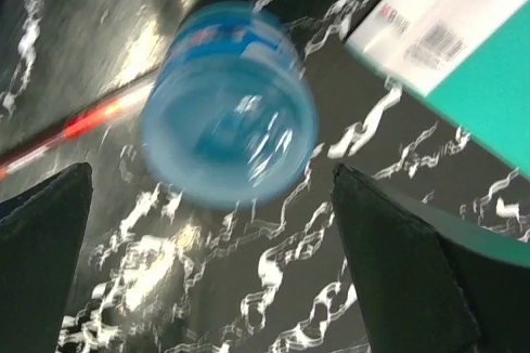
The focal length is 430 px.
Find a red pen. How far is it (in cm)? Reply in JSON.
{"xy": [128, 97], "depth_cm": 22.6}
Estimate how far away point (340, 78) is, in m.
0.218
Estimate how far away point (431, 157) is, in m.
0.238
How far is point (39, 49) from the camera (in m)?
0.220
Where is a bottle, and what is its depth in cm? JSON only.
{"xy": [229, 118], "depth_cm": 14.5}
